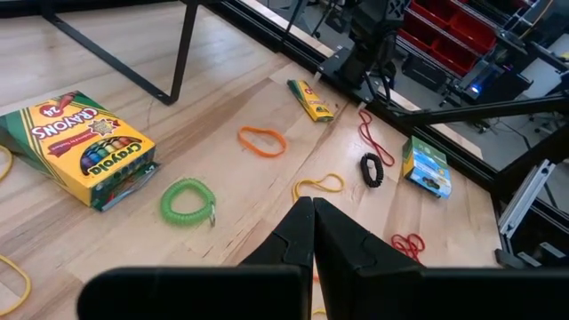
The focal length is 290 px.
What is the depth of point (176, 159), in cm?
30.6
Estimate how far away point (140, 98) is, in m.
0.344
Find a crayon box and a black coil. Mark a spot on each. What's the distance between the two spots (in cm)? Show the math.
Crayon box: at (64, 134), depth ≈ 24.1 cm
Black coil: at (374, 183), depth ≈ 40.9 cm
Gap in the image plane ≈ 31.7 cm
Depth gap = 40.9 - 24.1 = 16.8 cm
Total distance = √(gap in the image plane² + depth gap²) = √(31.7² + 16.8²) = 35.9 cm
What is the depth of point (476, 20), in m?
3.240
